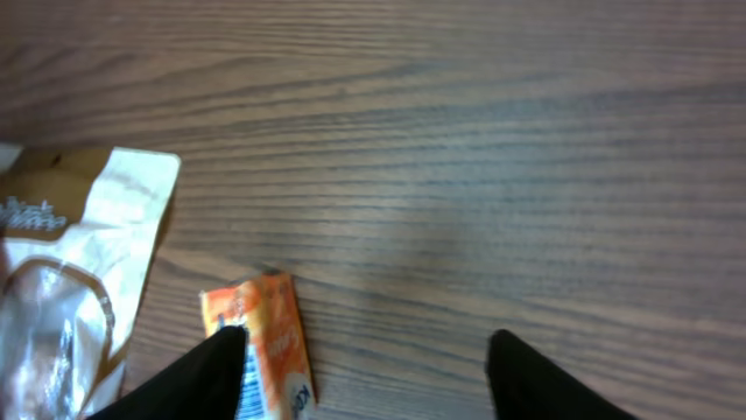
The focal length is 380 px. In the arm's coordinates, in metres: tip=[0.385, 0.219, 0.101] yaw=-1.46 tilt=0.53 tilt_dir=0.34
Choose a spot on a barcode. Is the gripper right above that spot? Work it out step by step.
Barcode: at (252, 403)
Spot straight below the gripper: (396, 291)
Gap right in the image ≈ -0.057 m
Gap up in the image ≈ -0.042 m
Image right, in the arm's axes = (cos(yaw), sin(yaw)) = (cos(-1.46), sin(-1.46)) = (0.111, -0.994)
Image up, in the arm's axes = (-sin(yaw), cos(yaw)) = (0.994, 0.111)
Move = gap right × image right + gap up × image up = -0.057 × (0.111, -0.994) + (-0.042) × (0.994, 0.111) = (-0.048, 0.052) m
Target = tip + move = (0.385, 0.219) + (-0.048, 0.052) = (0.337, 0.271) m
Length of the move = √((-0.048)² + 0.052²) = 0.071 m
Lined up (within 0.02 m)? 0.071 ≥ 0.02, so no
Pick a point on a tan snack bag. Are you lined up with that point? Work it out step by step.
Tan snack bag: at (84, 197)
Spot straight below the gripper: (396, 291)
Gap right in the image ≈ -0.178 m
Gap up in the image ≈ 0.049 m
Image right, in the arm's axes = (cos(yaw), sin(yaw)) = (cos(-1.46), sin(-1.46)) = (0.111, -0.994)
Image up, in the arm's axes = (-sin(yaw), cos(yaw)) = (0.994, 0.111)
Move = gap right × image right + gap up × image up = -0.178 × (0.111, -0.994) + 0.049 × (0.994, 0.111) = (0.029, 0.182) m
Target = tip + move = (0.385, 0.219) + (0.029, 0.182) = (0.414, 0.401) m
Length of the move = √(0.029² + 0.182²) = 0.184 m
Lined up (within 0.02 m)? 0.184 ≥ 0.02, so no
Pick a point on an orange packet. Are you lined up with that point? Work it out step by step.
Orange packet: at (254, 305)
Spot straight below the gripper: (396, 291)
Gap right in the image ≈ -0.059 m
Gap up in the image ≈ -0.002 m
Image right, in the arm's axes = (cos(yaw), sin(yaw)) = (cos(-1.46), sin(-1.46)) = (0.111, -0.994)
Image up, in the arm's axes = (-sin(yaw), cos(yaw)) = (0.994, 0.111)
Move = gap right × image right + gap up × image up = -0.059 × (0.111, -0.994) + (-0.002) × (0.994, 0.111) = (-0.009, 0.058) m
Target = tip + move = (0.385, 0.219) + (-0.009, 0.058) = (0.376, 0.277) m
Length of the move = √((-0.009)² + 0.058²) = 0.059 m
Lined up (within 0.02 m)? 0.059 ≥ 0.02, so no
